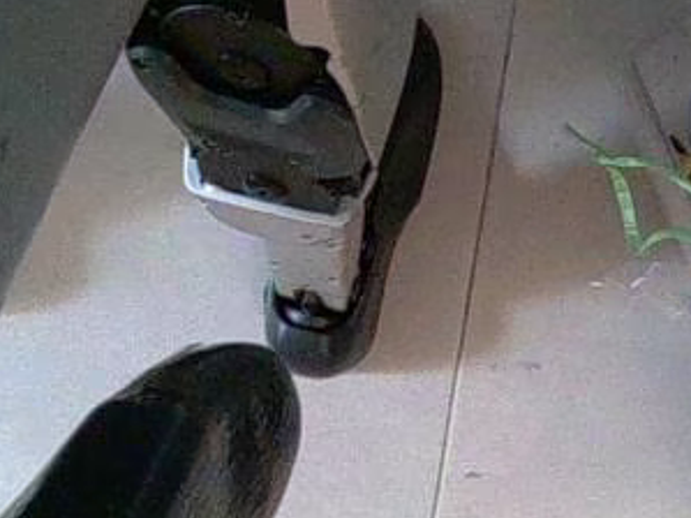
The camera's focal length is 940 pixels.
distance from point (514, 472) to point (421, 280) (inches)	5.3
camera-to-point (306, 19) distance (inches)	10.5
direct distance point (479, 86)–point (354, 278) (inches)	5.6
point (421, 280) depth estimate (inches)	23.2
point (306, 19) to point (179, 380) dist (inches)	7.8
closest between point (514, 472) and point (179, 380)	point (179, 380)
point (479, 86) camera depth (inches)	22.9
